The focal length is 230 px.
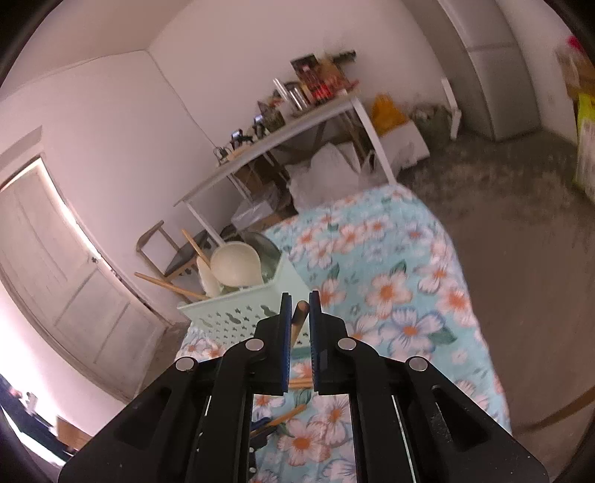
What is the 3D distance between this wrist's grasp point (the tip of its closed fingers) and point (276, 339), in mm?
46

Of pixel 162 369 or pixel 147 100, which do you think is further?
pixel 147 100

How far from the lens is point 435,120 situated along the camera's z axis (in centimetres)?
137.9

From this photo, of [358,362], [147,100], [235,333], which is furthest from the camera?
[147,100]

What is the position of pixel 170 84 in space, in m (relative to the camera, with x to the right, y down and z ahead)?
(-1.584, -1.887, 1.856)

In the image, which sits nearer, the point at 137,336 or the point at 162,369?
the point at 162,369

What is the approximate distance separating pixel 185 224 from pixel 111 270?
2.565 feet

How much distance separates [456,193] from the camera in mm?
1064

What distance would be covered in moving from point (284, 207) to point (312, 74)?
0.867m

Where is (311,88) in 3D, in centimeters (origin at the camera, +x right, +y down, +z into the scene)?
(4.2, -90.5, 110.1)

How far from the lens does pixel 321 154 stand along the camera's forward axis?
4.705 feet

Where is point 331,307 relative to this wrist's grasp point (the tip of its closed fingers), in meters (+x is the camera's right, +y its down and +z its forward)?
(0.040, 0.058, 0.203)

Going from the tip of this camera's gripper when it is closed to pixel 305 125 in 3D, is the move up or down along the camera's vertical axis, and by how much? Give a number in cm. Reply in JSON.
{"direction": "up", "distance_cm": 52.2}

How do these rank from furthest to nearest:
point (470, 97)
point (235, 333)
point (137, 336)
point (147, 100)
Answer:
point (147, 100), point (137, 336), point (470, 97), point (235, 333)

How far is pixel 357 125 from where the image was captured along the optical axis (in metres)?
1.521

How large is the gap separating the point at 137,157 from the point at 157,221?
0.622 metres

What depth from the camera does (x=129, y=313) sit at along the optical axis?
1.386 metres

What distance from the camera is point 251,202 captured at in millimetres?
1474

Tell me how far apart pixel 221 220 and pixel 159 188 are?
0.733m

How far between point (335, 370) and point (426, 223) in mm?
365

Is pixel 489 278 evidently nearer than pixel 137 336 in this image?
Yes

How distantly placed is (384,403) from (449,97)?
215.3 cm

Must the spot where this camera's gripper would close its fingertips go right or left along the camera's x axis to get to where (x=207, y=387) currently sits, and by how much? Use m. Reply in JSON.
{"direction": "left", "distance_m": 0.034}

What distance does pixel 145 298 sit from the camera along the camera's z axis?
4.766 feet

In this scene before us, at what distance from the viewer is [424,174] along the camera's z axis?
138.7 centimetres

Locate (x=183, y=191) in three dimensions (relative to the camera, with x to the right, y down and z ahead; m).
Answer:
(-1.111, -0.483, 1.853)

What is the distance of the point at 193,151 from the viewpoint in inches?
81.12
